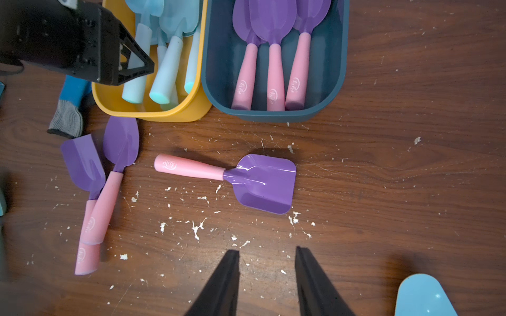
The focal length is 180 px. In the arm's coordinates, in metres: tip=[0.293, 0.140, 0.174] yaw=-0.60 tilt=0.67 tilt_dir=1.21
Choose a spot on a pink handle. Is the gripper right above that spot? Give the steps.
Pink handle: at (196, 168)
Spot straight below the gripper: (283, 219)
Gap right in the image ≈ -0.124 m
Gap up in the image ≈ 0.066 m
Image right, in the arm's axes = (cos(yaw), sin(yaw)) = (cos(-0.60), sin(-0.60)) = (0.825, -0.565)
Image up, in the arm's axes = (-sin(yaw), cos(yaw)) = (0.565, 0.825)
Move = gap right × image right + gap up × image up = -0.124 × (0.825, -0.565) + 0.066 × (0.565, 0.825) = (-0.065, 0.125) m
Target = tip + move = (0.293, 0.140) + (-0.065, 0.125) = (0.228, 0.265) m
Distance to move = √((-0.065)² + 0.125²) = 0.141 m
Lined up (within 0.02 m)? 0.141 ≥ 0.02, so no
